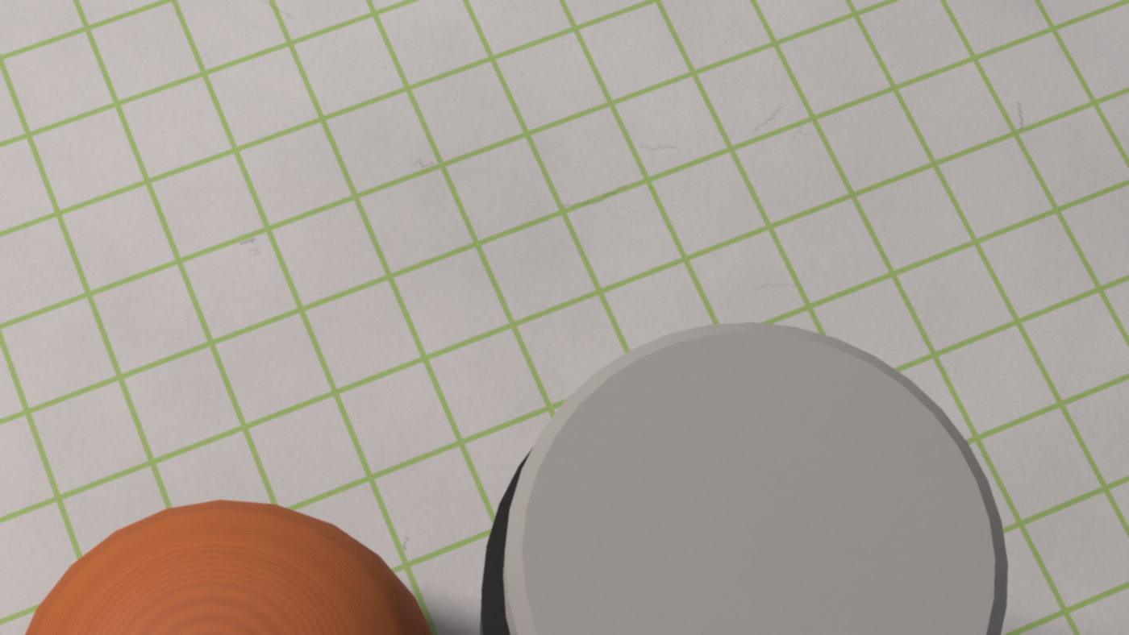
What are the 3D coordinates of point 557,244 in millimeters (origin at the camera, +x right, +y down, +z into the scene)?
(-1, -14, 414)

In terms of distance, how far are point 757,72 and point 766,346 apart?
0.535 ft

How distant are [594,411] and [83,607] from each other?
0.327 feet

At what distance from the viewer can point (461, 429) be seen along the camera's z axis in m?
0.401

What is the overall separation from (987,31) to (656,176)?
7.2 cm

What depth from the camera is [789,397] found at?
272mm

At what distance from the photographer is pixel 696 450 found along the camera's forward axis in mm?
269

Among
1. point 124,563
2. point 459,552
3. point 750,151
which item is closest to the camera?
point 124,563

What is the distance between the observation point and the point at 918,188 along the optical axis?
422 millimetres

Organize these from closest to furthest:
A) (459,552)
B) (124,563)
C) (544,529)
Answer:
(544,529) < (124,563) < (459,552)

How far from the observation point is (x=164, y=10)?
0.428 m

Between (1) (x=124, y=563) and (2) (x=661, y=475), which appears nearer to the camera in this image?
(2) (x=661, y=475)

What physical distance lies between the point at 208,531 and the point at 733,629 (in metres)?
0.104

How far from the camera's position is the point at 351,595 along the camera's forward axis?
0.333 meters

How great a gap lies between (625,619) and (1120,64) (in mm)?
216

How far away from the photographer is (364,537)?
0.393m

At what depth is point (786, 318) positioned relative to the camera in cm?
41.1

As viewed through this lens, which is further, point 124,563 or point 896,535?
point 124,563

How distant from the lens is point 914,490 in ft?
0.881

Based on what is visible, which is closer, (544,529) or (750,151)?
(544,529)

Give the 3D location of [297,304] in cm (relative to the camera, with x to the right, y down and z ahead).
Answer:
(-4.9, -0.2, 40.8)

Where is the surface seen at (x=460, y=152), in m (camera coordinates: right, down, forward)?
(-0.020, -0.031, 0.420)
